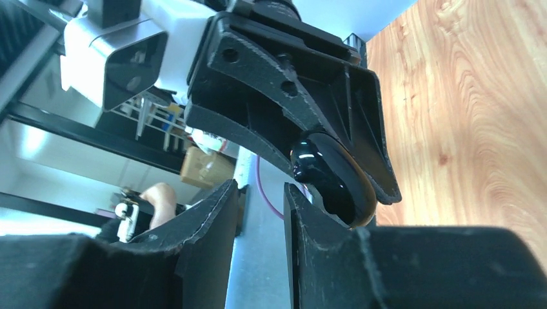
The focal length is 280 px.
1. Current distance from fingertips to the tiny glossy black earbud at (325, 167)? Roughly is fine.
4cm away.
